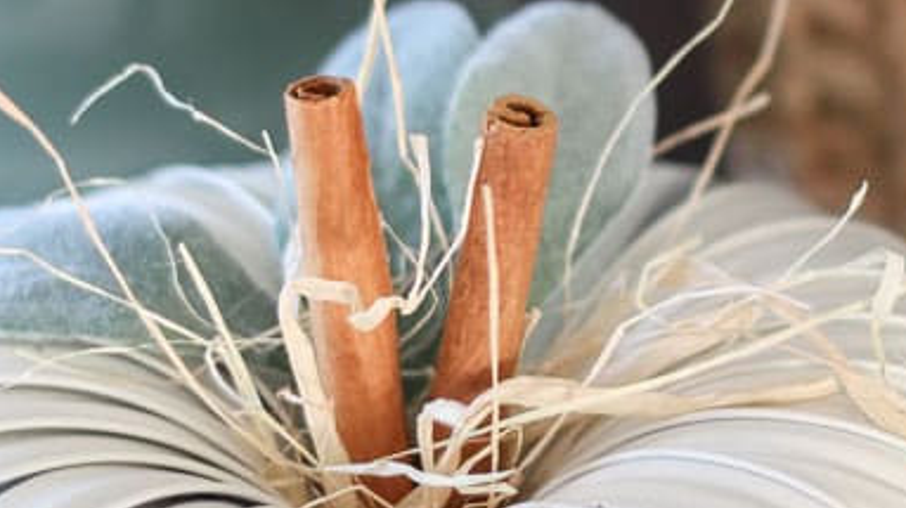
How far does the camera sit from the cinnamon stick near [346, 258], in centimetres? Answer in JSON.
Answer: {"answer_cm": 42.6}
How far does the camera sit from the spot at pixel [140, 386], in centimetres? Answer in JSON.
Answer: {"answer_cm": 44.4}
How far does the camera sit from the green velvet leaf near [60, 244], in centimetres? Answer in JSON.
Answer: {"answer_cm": 44.6}
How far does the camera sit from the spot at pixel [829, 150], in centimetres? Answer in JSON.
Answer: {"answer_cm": 60.1}
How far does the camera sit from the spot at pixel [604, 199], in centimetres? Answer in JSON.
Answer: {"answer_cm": 46.8}
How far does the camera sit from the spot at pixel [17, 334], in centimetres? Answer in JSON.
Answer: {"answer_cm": 43.7}
